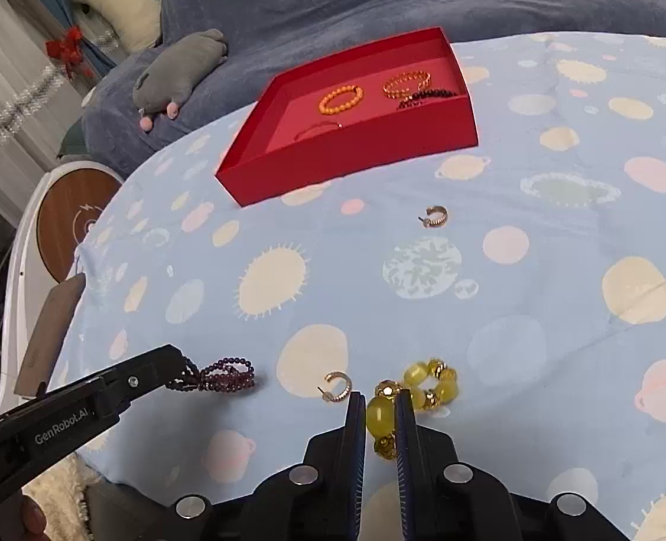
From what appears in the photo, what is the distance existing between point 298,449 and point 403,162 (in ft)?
0.784

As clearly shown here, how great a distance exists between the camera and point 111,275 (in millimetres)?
447

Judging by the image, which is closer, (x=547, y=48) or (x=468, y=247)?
(x=468, y=247)

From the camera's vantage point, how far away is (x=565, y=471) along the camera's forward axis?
0.122 metres

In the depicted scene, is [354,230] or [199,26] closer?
[354,230]

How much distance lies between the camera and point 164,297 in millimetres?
343

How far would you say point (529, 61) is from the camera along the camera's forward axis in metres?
0.347

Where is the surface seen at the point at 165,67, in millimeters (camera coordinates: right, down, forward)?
(-612, -732, 1066)

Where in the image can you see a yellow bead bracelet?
(427, 390)

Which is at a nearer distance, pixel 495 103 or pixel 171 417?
pixel 171 417

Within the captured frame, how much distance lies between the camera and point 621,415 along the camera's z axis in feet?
0.402

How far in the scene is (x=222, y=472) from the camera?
199mm

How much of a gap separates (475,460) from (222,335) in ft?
0.660

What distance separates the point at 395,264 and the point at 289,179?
5.94 inches

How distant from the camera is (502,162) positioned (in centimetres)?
25.7

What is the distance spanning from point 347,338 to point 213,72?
1338 millimetres

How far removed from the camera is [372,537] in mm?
142

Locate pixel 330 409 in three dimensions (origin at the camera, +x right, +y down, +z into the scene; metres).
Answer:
(-0.002, 0.078, 0.196)
